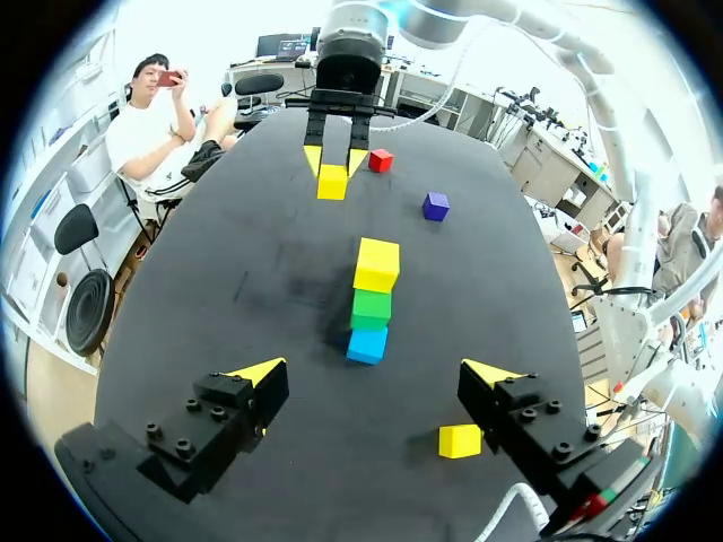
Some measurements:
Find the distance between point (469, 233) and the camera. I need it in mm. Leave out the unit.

351

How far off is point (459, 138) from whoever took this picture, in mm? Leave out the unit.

597

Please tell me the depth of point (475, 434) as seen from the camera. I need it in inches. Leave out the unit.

6.5

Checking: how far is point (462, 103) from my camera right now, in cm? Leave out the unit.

189.7

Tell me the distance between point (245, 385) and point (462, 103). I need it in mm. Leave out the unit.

2803

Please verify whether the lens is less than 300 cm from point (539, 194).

Yep.

